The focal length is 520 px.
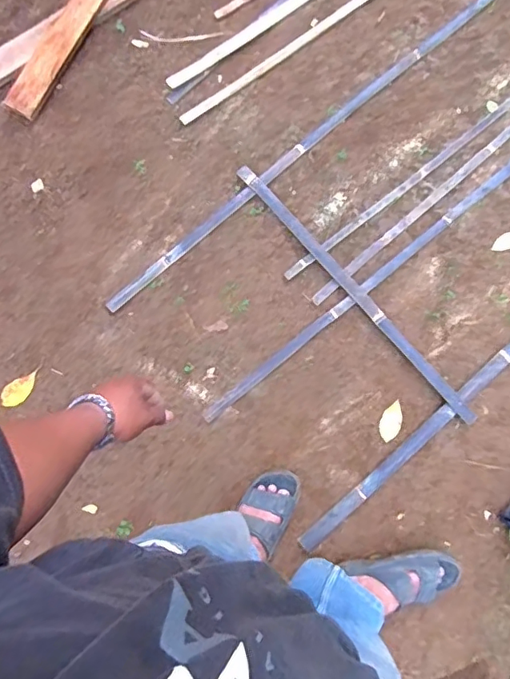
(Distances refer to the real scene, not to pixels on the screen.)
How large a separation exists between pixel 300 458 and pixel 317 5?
134.8 centimetres

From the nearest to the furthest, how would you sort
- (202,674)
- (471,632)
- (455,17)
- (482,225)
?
1. (202,674)
2. (471,632)
3. (482,225)
4. (455,17)

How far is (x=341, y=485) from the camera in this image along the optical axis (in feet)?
4.21

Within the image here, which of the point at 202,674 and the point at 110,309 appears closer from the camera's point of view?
the point at 202,674

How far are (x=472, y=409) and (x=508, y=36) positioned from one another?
1136 millimetres

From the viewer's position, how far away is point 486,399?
50.96 inches

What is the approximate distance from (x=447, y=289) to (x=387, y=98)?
596mm

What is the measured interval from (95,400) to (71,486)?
33.56 inches

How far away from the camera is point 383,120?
1.47m

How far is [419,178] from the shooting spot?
1.42m

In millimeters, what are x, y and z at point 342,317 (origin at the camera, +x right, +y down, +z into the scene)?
(230, -62, 1359)

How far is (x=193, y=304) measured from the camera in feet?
4.54

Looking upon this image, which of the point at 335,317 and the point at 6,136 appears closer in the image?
the point at 335,317

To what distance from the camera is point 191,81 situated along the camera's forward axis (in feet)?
4.95

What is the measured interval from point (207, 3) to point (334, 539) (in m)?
1.59

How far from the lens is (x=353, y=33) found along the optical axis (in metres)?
1.52

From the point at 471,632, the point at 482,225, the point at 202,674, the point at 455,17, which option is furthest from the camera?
the point at 455,17

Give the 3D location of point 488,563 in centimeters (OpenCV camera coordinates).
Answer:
(54.5, 51.9, 122.5)

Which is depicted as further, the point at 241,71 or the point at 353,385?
the point at 241,71

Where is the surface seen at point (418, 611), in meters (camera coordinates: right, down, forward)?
(0.375, 0.622, 1.216)

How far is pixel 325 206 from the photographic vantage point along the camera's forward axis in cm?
141.5

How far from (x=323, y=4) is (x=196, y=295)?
3.272ft

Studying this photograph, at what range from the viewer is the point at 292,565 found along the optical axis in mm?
1240
